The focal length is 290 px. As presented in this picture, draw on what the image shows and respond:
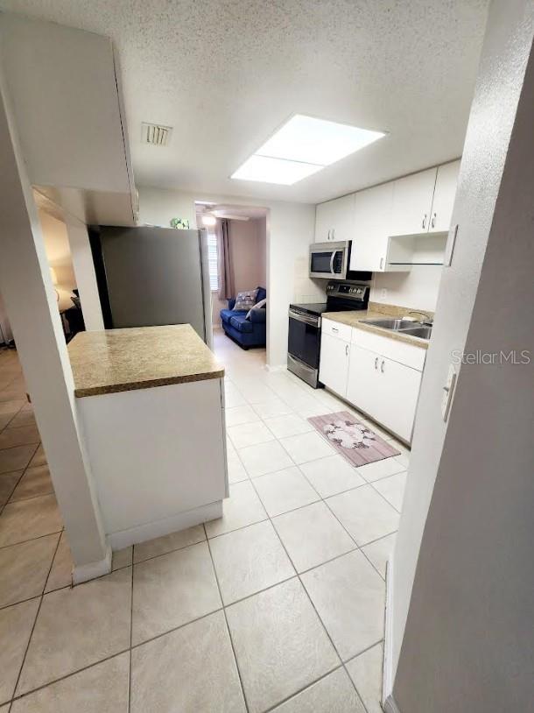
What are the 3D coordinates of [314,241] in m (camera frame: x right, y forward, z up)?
(0.64, 3.85, 1.54)

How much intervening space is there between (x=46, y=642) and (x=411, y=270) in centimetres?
350

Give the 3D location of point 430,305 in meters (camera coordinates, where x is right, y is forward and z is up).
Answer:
(1.55, 2.74, 0.49)

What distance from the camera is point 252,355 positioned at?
4898 mm

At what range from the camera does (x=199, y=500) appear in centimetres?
161

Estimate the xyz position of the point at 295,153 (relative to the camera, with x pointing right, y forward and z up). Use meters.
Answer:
(0.21, 2.08, 1.46)

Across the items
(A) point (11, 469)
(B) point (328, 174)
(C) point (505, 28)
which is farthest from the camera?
(B) point (328, 174)

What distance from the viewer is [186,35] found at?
1049mm

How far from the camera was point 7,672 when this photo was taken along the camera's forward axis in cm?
104

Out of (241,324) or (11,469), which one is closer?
(11,469)

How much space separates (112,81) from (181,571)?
2.05 m

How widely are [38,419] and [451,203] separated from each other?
9.44ft

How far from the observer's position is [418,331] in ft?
8.69

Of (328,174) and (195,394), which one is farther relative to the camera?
(328,174)

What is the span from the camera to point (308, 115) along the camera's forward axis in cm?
153

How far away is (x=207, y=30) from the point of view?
102cm

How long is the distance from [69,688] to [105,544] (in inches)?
18.9

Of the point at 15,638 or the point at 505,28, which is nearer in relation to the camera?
the point at 505,28

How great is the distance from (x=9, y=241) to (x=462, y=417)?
1.39 m

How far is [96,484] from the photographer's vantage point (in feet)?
4.52

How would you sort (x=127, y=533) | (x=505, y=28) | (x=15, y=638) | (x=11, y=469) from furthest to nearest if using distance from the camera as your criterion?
(x=11, y=469) → (x=127, y=533) → (x=15, y=638) → (x=505, y=28)

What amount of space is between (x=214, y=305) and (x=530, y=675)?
6725 mm

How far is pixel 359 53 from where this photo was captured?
1.12 m
